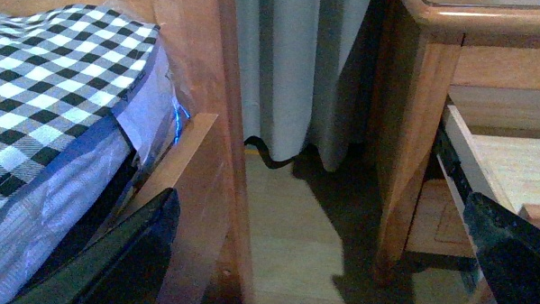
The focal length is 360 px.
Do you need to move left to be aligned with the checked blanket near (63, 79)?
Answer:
Yes
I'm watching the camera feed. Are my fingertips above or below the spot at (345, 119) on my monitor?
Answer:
Below
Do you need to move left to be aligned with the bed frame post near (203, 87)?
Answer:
Yes
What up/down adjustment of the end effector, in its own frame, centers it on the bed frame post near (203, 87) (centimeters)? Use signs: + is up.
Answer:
-7.1
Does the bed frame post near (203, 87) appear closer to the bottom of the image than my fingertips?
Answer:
No
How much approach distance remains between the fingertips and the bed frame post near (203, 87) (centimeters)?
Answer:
24.6
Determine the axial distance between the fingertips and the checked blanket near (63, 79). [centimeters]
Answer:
13.4
